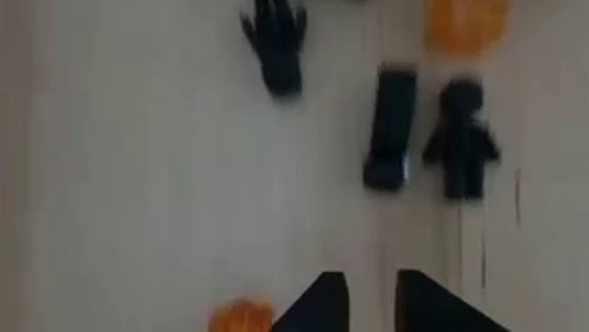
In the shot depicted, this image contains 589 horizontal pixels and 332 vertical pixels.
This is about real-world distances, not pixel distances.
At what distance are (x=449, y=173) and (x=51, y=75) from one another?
124 millimetres

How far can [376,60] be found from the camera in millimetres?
185

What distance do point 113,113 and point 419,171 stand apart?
3.69 inches

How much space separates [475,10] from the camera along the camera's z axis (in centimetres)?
17.2

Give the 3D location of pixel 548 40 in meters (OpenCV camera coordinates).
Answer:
(0.076, -0.037, 0.182)

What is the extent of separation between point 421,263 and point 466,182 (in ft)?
0.087

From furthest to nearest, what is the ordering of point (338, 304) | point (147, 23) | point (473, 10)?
point (147, 23) → point (473, 10) → point (338, 304)

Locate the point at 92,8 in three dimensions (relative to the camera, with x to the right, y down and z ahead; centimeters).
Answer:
(-6.3, -4.9, 19.4)

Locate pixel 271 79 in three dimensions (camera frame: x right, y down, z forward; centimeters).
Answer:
(-0.7, -2.4, 17.6)

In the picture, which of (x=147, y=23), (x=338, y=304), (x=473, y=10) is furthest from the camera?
(x=147, y=23)

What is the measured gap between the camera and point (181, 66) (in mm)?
189

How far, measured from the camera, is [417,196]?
177mm

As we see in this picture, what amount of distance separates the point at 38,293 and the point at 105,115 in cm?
5.7

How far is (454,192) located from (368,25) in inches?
2.25

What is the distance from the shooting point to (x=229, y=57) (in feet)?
0.618

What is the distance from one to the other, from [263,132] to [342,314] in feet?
0.340

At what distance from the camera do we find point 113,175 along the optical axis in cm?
18.5

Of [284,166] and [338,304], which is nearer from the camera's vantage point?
[338,304]

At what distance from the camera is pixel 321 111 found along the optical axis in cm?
18.4

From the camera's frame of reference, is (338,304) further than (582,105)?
No

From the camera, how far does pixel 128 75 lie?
0.623ft

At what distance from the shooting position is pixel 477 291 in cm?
17.1
